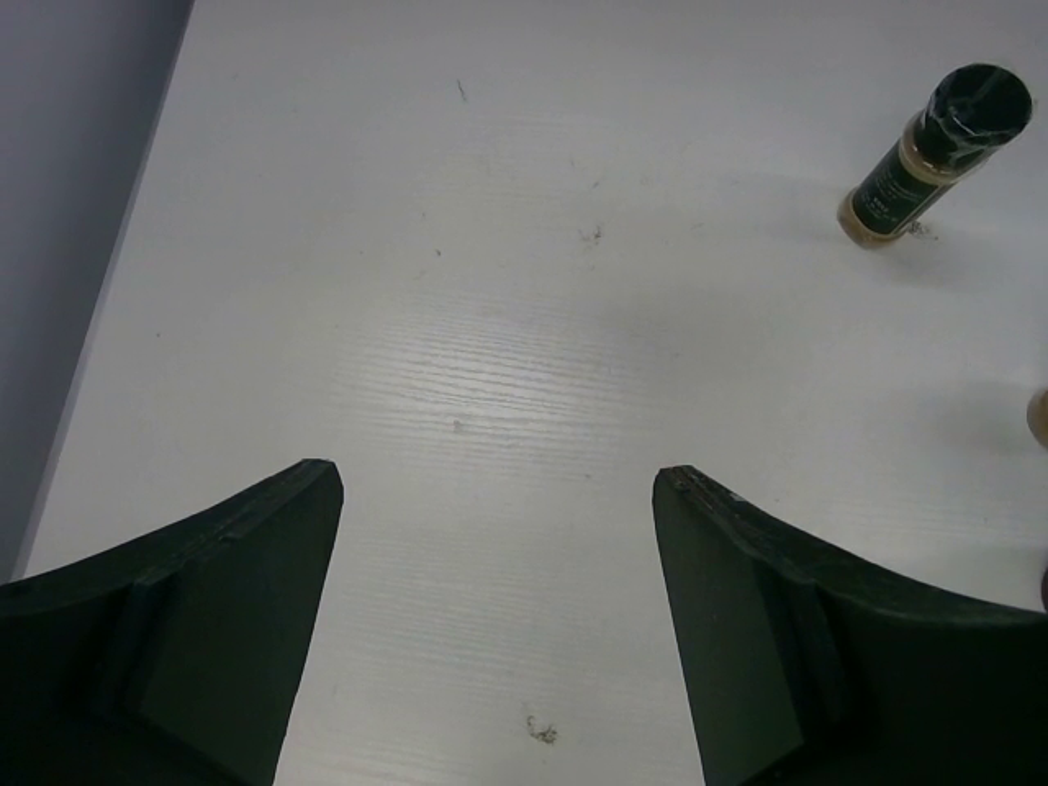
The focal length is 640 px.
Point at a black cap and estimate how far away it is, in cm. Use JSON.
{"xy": [980, 107], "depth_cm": 27.9}
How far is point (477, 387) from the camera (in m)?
0.36
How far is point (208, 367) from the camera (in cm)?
36.1
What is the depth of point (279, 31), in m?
0.42
